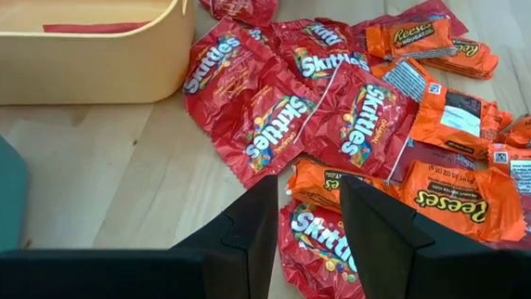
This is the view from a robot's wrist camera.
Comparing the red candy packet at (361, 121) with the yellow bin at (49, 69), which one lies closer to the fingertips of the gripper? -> the red candy packet
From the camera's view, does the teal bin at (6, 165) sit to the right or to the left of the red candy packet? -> left
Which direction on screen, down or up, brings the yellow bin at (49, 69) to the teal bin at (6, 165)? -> down
